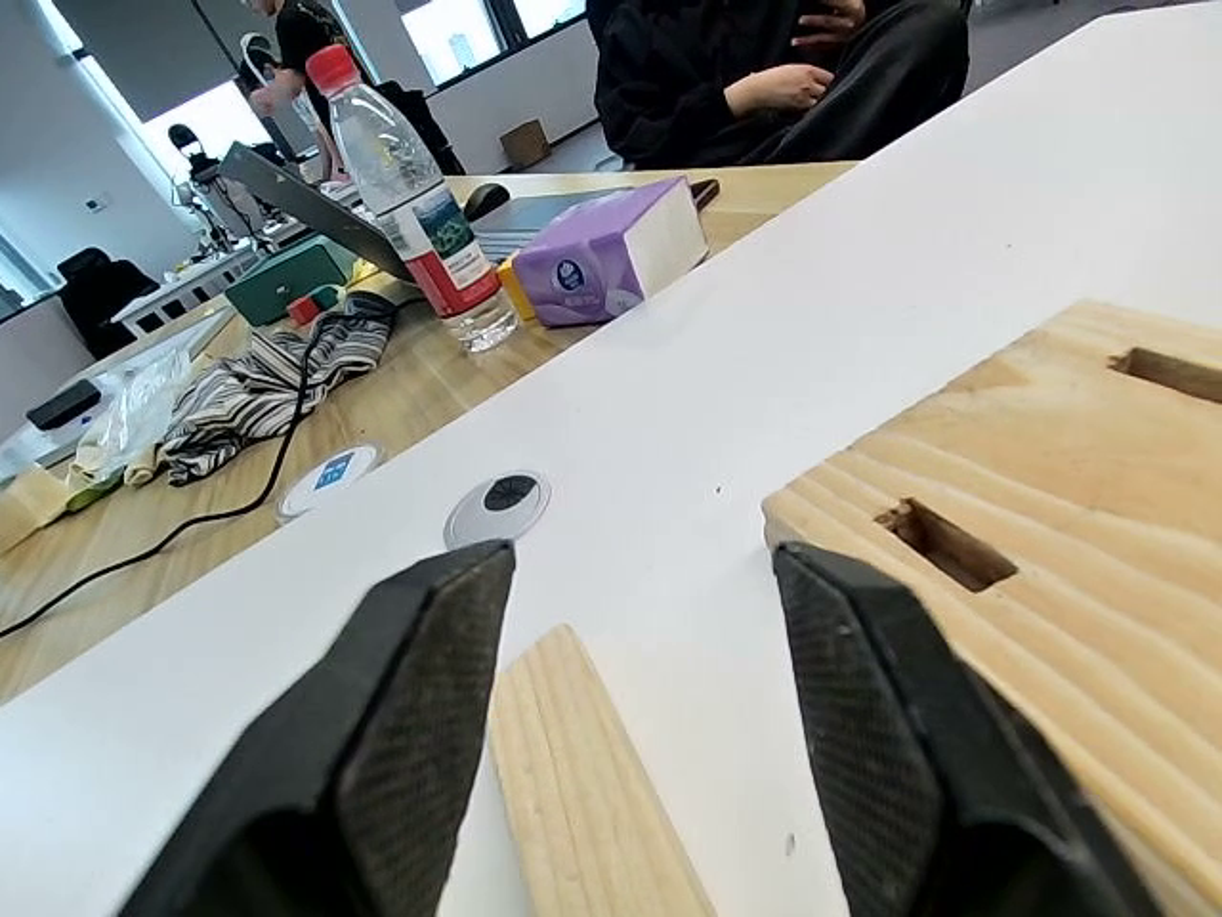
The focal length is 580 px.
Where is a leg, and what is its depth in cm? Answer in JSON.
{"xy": [583, 784], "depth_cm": 15.1}
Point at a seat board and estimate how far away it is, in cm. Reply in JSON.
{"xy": [1070, 554], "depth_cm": 12.5}
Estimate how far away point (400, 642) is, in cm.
6.5
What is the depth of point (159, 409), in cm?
63.0
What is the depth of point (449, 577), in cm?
7.7
